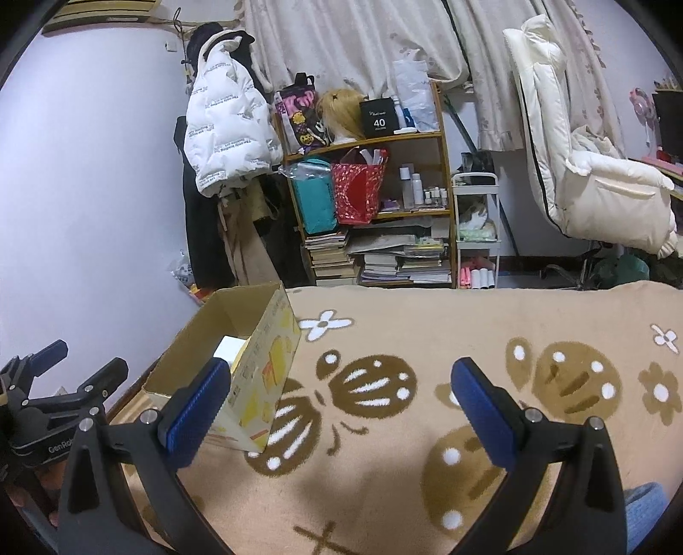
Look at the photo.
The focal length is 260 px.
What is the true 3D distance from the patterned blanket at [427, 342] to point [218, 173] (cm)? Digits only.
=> 82.1
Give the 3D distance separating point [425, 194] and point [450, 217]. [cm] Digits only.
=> 17.2
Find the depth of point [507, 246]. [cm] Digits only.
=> 120.1
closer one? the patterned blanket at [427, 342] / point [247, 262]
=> patterned blanket at [427, 342]
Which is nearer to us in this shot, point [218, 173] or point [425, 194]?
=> point [218, 173]
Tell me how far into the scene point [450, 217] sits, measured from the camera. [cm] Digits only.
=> 99.7
